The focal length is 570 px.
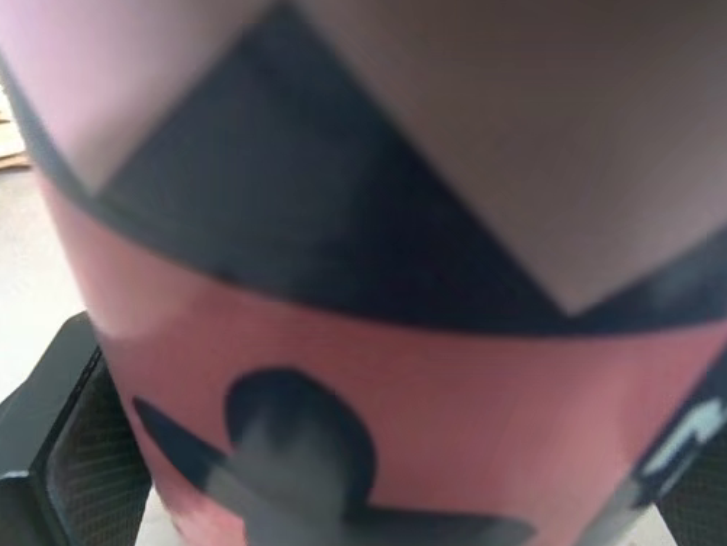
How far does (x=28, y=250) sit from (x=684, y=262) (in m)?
0.164

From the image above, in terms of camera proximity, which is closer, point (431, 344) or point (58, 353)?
point (431, 344)

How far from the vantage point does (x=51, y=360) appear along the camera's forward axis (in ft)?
0.209

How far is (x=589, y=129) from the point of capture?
0.112 ft

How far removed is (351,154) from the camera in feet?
0.117

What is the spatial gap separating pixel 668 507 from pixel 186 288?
67mm

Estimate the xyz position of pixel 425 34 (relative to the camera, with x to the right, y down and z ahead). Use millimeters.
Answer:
(3, -13, 32)

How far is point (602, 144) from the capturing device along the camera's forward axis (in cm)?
3.5

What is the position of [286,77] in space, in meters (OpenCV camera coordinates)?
(-0.005, -0.012, 0.034)

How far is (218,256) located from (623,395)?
0.035m

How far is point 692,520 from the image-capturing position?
0.070 meters

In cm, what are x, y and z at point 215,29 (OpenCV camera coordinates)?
(-0.9, -1.4, 3.3)

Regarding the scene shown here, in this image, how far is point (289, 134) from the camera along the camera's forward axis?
0.036 meters

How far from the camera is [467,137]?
34mm

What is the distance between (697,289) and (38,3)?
50 mm

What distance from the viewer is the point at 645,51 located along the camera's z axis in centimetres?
3.2

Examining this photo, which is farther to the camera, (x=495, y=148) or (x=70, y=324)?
(x=70, y=324)

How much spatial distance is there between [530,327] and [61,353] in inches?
2.07

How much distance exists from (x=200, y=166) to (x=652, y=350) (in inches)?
1.46

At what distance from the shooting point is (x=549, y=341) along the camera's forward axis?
1.69 inches
